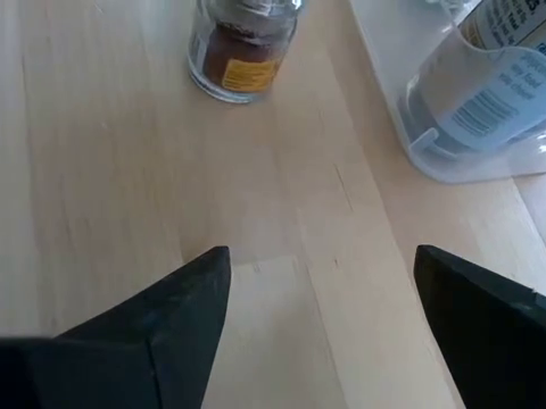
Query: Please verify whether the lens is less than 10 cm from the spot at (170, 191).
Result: no
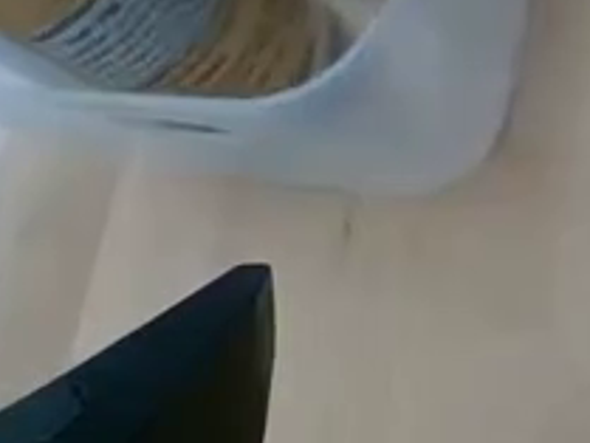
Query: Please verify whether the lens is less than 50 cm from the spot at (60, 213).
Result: yes
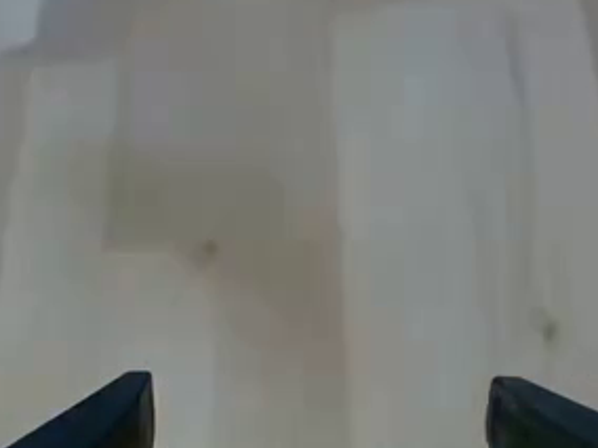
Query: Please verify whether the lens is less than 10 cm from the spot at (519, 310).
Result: no
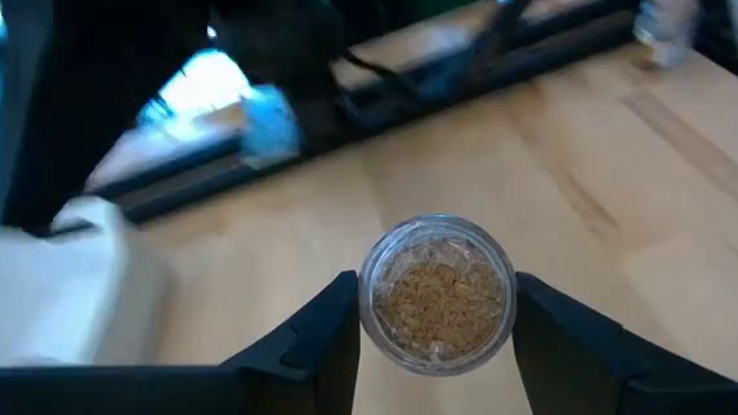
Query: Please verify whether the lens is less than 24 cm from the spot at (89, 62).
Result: yes
